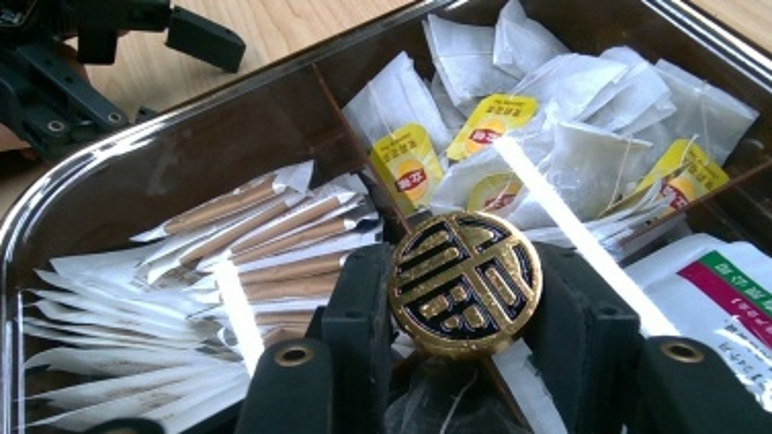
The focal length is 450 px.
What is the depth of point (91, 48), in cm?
22.9
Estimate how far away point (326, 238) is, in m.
0.156
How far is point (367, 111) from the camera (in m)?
0.185
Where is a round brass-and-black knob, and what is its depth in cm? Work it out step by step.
Position in the image: (463, 283)
Edges: (464, 211), (464, 355)
Size in the image = 355 − 211 = 144 px
Real size ≈ 3.1 cm
Distance from the camera = focal length × real size / size in the image = 450 × 3.1 / 144 = 9.7 cm
